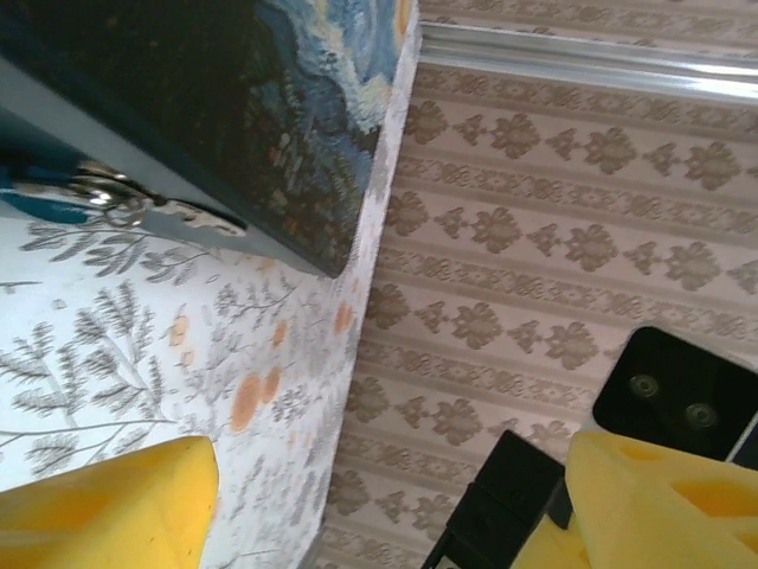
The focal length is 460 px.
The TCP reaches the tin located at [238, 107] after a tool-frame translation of 2.6 centimetres to the left, 6.5 centimetres up and 1.4 centimetres forward.
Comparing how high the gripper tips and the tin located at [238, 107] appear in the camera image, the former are lower.
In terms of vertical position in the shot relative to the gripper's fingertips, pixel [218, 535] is further down.
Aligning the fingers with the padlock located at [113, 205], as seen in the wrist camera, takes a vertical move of 4.4 centimetres up.
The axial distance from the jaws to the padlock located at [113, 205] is 2.6 centimetres.
